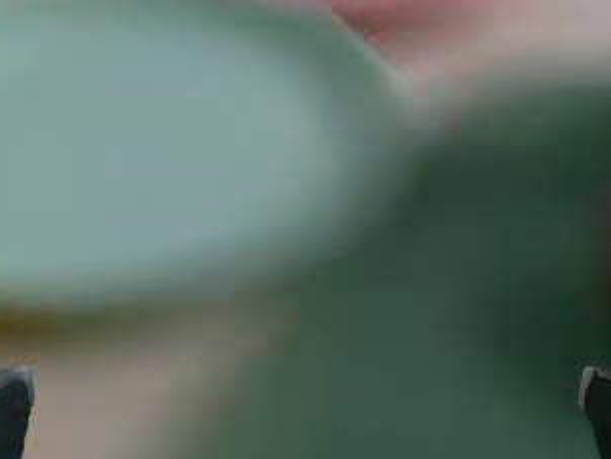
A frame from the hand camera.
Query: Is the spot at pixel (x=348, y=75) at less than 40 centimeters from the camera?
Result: Yes
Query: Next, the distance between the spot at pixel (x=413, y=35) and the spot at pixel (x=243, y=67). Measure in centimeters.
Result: 8.5
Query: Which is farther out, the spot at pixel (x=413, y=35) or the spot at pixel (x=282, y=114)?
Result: spot at pixel (x=413, y=35)
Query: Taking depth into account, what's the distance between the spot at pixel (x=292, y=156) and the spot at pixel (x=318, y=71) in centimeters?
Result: 5.0
